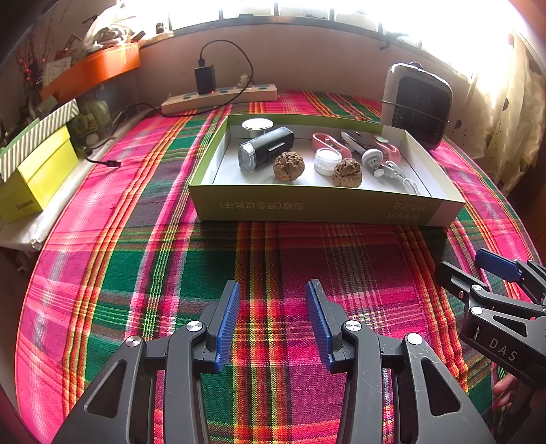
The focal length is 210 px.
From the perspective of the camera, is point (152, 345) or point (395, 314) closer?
point (152, 345)

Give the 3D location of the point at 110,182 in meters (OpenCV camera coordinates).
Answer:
(-0.211, -0.065, 0.208)

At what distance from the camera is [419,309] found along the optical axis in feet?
0.370

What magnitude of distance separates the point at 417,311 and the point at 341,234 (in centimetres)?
8.3

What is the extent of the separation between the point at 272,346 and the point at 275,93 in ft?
1.440

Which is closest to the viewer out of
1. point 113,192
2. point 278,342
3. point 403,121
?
point 278,342

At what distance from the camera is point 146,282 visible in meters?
0.128

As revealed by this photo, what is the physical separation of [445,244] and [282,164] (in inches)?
6.70

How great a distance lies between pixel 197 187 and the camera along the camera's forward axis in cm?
13.4

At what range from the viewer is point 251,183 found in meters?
0.190

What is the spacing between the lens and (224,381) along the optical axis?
91 millimetres

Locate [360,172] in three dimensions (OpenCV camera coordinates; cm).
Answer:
(7.7, -5.2, 16.8)

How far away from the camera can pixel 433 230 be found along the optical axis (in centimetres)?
15.8

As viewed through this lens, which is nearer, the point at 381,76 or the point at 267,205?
the point at 267,205

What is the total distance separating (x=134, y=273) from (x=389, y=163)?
0.265 m

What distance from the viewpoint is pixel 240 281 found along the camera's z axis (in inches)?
5.15

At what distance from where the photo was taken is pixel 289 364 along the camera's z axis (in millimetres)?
98

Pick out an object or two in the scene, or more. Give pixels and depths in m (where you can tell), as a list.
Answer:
- power strip [218,97]: 0.360 m
- yellow carton [37,177]
- small white jar [327,161]: 0.187 m
- box [324,208]: 0.147 m
- black flashlight [266,152]: 0.192 m
